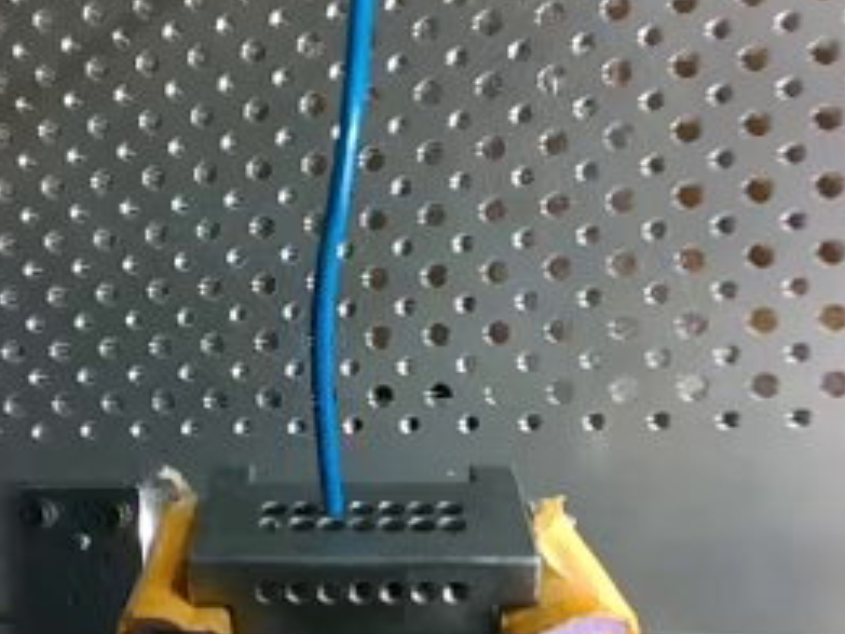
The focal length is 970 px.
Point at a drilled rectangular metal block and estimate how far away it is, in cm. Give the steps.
Pixel: (409, 567)
Opposite edges: (192, 553), (535, 553)
Size in the image = 535 - 192 = 343 px
Actual size ≈ 4.0 cm
Distance = focal length × actual size / size in the image = 970 × 4.0 / 343 = 11.3 cm
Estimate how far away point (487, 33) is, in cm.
31.8
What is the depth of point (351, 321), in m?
0.33
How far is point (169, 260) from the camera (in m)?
0.35
